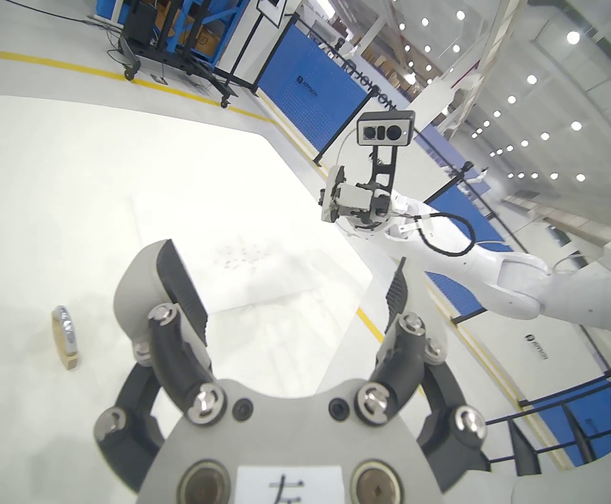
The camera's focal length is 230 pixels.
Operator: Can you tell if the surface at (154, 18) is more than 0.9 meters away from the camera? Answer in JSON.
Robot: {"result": true}
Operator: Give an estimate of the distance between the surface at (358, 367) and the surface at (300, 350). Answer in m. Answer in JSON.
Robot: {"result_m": 1.41}
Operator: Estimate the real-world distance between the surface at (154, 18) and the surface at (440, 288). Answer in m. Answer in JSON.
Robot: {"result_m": 4.18}
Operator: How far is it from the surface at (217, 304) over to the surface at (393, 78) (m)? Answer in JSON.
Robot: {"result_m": 7.02}
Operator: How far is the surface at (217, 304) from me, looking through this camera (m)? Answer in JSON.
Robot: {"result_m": 0.31}
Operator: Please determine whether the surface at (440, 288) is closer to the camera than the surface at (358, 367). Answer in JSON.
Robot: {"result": false}
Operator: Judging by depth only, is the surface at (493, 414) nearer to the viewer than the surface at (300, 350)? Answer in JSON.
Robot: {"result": false}
